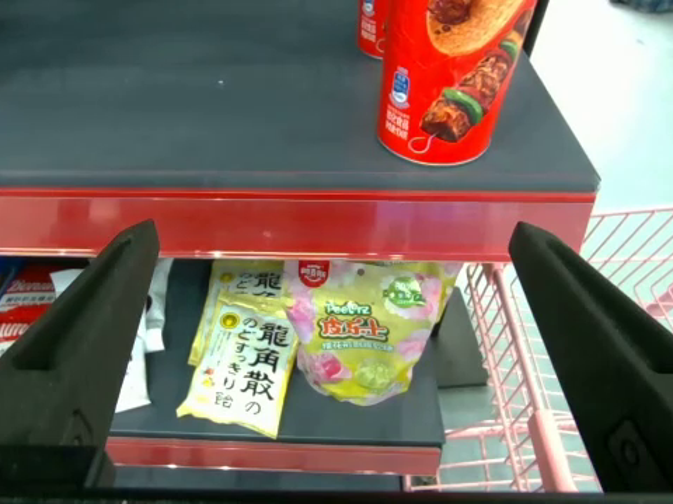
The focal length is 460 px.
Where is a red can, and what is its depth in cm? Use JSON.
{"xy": [456, 37], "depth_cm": 20.0}
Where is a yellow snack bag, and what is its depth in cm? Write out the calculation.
Position in the image: (362, 312)
Edges: (293, 325), (425, 342)
Span in the image = √((425 − 293)² + (342 − 325)²) = 133 px
Actual span ≈ 14.8 cm
Distance = focal length × actual span / span in the image = 460 × 14.8 / 133 = 51.2 cm
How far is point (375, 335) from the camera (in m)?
0.511
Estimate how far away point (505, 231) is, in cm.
25.1
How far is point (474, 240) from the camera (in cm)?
25.4
